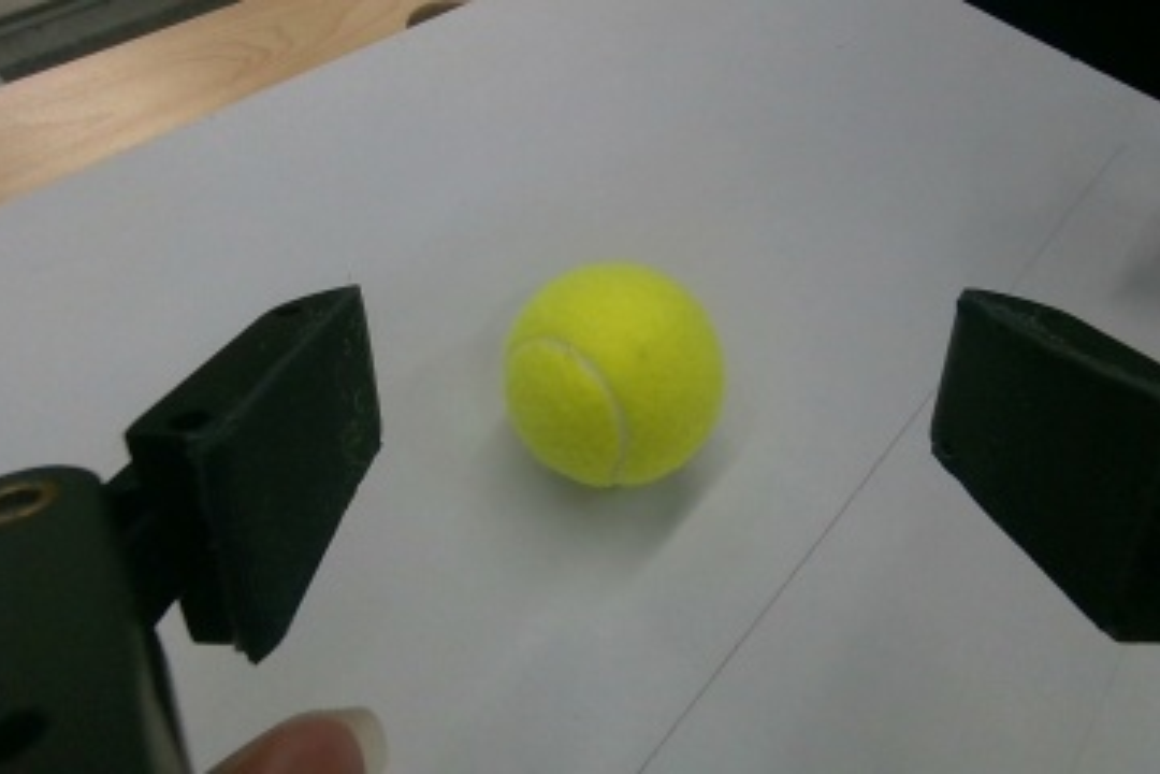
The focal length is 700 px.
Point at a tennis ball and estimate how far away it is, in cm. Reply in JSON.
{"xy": [613, 369], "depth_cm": 18.2}
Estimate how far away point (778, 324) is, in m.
0.274
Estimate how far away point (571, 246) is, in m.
0.282
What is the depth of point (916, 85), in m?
0.380
